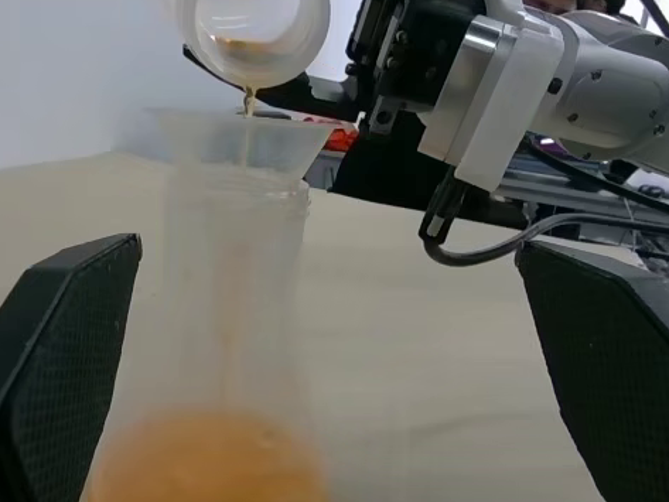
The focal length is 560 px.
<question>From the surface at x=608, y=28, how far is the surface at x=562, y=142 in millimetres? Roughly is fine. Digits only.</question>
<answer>56</answer>
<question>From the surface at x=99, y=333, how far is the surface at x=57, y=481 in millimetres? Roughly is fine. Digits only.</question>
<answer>20</answer>
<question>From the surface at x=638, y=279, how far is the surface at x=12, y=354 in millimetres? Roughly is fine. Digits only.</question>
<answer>79</answer>
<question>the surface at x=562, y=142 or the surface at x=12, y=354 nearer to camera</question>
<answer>surface at x=12, y=354</answer>
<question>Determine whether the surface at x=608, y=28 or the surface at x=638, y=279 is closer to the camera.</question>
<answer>surface at x=638, y=279</answer>
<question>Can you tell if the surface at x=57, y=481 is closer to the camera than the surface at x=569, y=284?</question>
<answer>yep</answer>
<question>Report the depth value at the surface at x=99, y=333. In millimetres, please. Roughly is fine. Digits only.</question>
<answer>79</answer>
